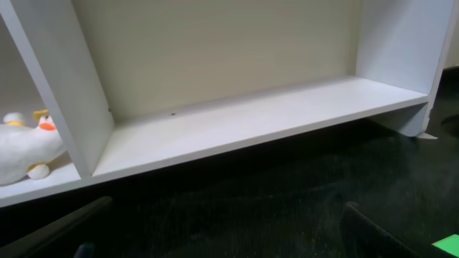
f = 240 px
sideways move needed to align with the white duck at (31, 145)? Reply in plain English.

Laterally, the white duck at (31, 145) lies away from the gripper tips by 10.3 inches to the left.

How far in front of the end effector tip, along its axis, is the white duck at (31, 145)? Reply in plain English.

For the fingertips to be even with the white duck at (31, 145), the arm must advance 6.0 inches.

